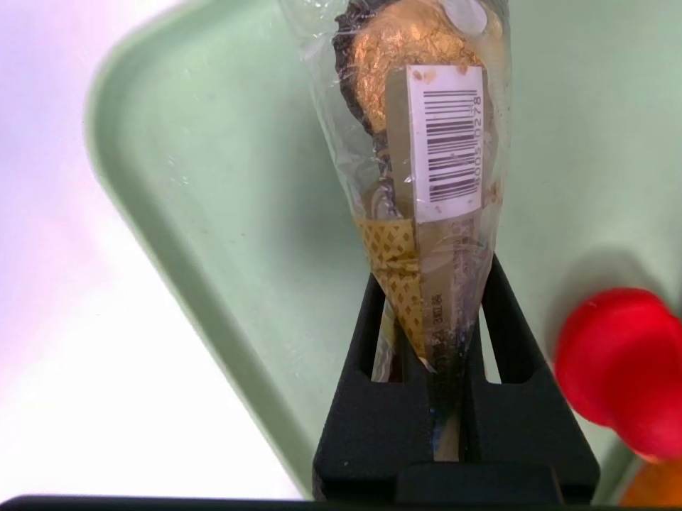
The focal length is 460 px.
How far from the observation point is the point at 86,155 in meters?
0.162

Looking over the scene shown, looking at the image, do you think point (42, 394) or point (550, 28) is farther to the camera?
point (42, 394)

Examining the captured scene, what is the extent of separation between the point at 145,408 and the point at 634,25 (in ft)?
0.709

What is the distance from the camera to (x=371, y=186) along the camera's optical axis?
0.070m

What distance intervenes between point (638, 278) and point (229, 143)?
0.150 m

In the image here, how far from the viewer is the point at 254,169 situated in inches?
6.18

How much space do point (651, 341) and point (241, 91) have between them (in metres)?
0.153

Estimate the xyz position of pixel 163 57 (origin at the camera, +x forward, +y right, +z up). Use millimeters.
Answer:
(152, -56, 63)

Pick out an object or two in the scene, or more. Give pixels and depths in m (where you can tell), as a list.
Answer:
- clear-wrapped gold bar (421, 142)
- green tray (214, 235): 0.162 m
- small red toy (630, 368): 0.133 m

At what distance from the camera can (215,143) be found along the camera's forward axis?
0.513 ft

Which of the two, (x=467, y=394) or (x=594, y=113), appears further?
(x=594, y=113)

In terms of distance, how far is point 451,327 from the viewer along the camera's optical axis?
7.9 cm

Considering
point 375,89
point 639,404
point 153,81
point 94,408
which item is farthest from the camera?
point 94,408

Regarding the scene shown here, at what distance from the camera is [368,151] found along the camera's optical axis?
0.224 feet

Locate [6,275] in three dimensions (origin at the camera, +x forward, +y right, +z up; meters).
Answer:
(0.172, -0.116, -0.007)

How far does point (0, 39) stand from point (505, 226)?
17.4 cm

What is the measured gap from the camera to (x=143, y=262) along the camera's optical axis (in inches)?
6.59

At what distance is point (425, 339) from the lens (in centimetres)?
8.0
